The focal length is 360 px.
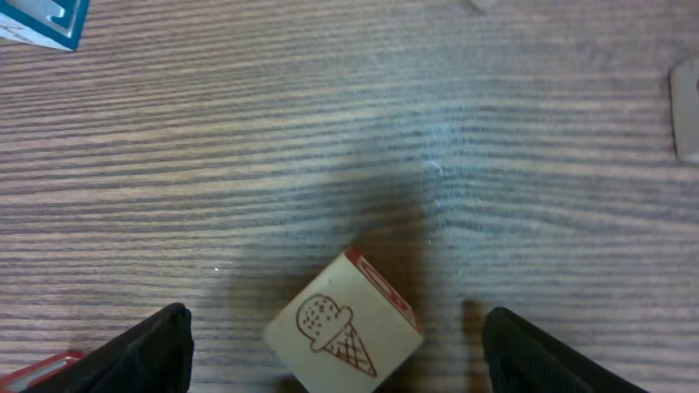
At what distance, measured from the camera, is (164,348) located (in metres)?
0.076

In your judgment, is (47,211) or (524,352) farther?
(47,211)

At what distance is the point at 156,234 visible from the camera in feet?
0.414

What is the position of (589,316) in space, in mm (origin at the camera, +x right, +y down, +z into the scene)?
(75, 37, 108)

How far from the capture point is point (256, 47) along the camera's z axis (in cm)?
12.8

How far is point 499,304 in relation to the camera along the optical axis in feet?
0.365

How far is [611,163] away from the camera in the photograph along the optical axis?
4.37 inches

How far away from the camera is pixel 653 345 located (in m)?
0.106

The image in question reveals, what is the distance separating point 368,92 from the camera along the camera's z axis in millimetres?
122

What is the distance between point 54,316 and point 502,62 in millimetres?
183

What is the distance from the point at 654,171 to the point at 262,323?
0.135m

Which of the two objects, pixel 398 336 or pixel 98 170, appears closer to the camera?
pixel 398 336

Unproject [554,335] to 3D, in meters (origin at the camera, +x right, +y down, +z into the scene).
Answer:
(0.064, 0.044, 0.109)

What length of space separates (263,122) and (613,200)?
4.61 inches

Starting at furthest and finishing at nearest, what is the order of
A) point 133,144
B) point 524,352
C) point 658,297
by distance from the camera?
point 133,144, point 658,297, point 524,352

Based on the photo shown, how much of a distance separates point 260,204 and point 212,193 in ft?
0.059

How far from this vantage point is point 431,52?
0.394 ft

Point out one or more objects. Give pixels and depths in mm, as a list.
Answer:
- ice-cream cube [344, 326]: 86 mm
